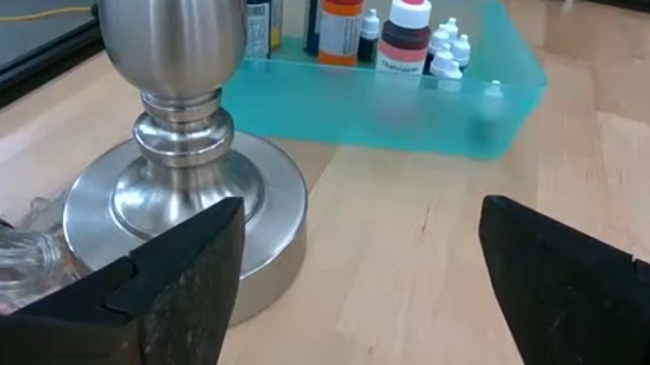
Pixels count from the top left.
Q: my fingertips and the green tray at (394, 119): how far apart?
A: 23.9 cm.
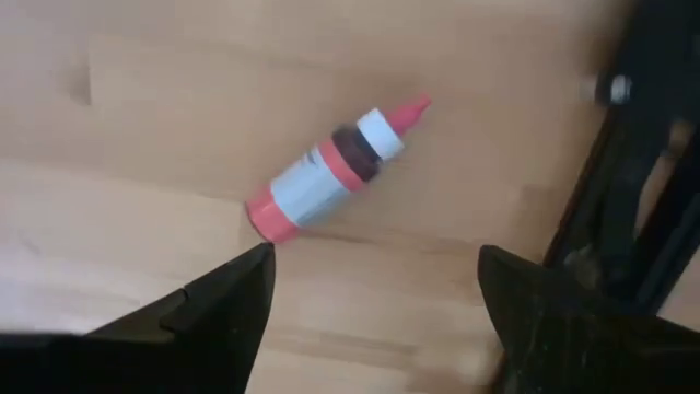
Q: my fingertips and the red bottle at (327, 170): how far apart?
A: 9.6 cm.
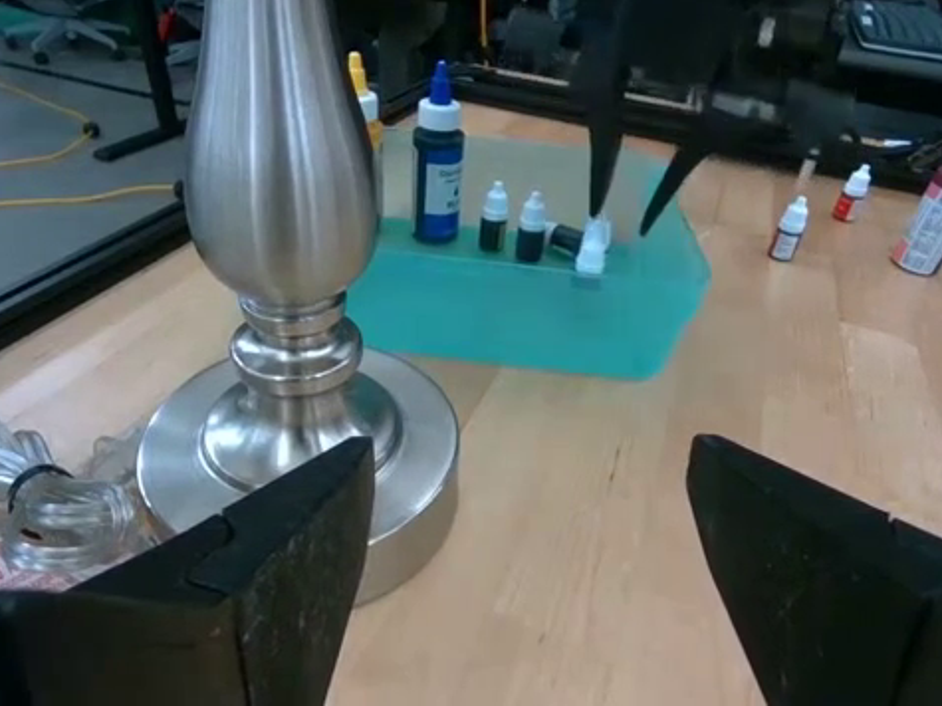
Q: my fingertips and the tall blue bottle at (437, 155): how far apart?
A: 35.0 cm.
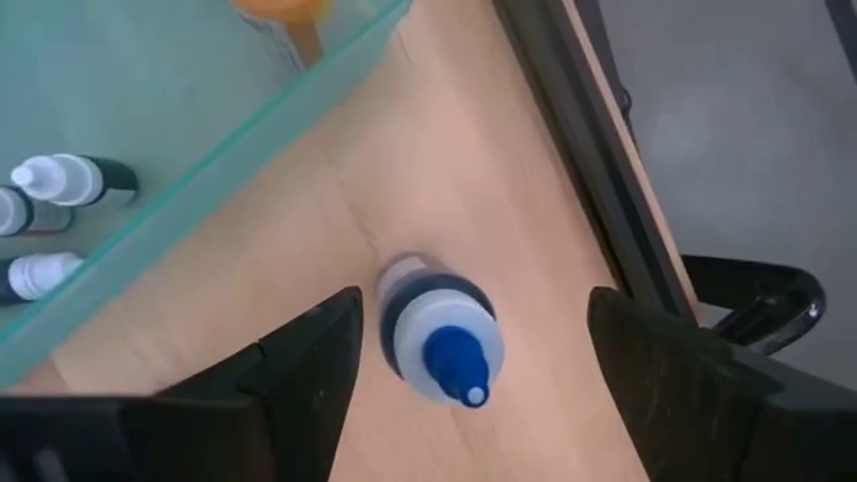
Q: my fingertips and the blue-capped bottle at (442, 344): how far apart?
A: 1.3 cm.
